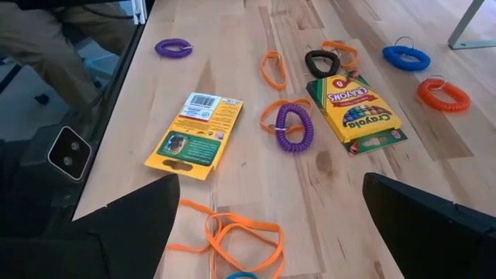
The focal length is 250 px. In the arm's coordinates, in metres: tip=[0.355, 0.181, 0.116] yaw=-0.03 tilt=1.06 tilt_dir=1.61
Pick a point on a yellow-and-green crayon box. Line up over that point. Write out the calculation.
Yellow-and-green crayon box: at (359, 115)
Going straight down, the gripper lands at: (284, 257)
Error right in the picture ≈ 0.095 m
Error up in the picture ≈ 0.146 m
Picture right, in the arm's axes = (cos(yaw), sin(yaw)) = (cos(-0.03), sin(-0.03)) = (1.000, -0.030)
Picture up, in the arm's axes = (-sin(yaw), cos(yaw)) = (0.030, 1.000)
Move = error right * picture right + error up * picture up = 0.095 * (1.000, -0.030) + 0.146 * (0.030, 1.000) = (0.099, 0.143) m
Target = tip + move = (0.355, 0.181) + (0.099, 0.143) = (0.454, 0.324) m
Distance to move = sqrt(0.099^2 + 0.143^2) = 0.174 m
Lined up before the move (within 0.02 m)? 0.174 >= 0.02, so no
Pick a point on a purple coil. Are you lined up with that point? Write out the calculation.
Purple coil: at (291, 147)
Going straight down, the gripper lands at: (284, 257)
Error right in the picture ≈ 0.015 m
Error up in the picture ≈ 0.106 m
Picture right, in the arm's axes = (cos(yaw), sin(yaw)) = (cos(-0.03), sin(-0.03)) = (1.000, -0.030)
Picture up, in the arm's axes = (-sin(yaw), cos(yaw)) = (0.030, 1.000)
Move = error right * picture right + error up * picture up = 0.015 * (1.000, -0.030) + 0.106 * (0.030, 1.000) = (0.018, 0.106) m
Target = tip + move = (0.355, 0.181) + (0.018, 0.106) = (0.373, 0.287) m
Distance to move = sqrt(0.018^2 + 0.106^2) = 0.108 m
Lined up (within 0.02 m)? 0.108 >= 0.02, so no
